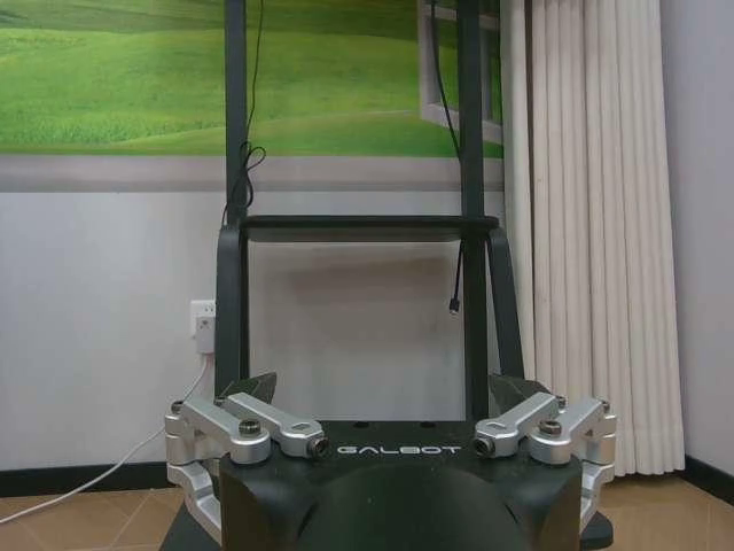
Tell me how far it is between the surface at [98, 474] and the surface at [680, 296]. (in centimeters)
139.4cm

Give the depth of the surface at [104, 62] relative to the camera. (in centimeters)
101.9cm

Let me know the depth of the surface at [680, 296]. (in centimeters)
102.9cm

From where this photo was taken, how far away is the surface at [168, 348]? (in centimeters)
103.2cm

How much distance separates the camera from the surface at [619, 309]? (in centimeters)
99.7cm

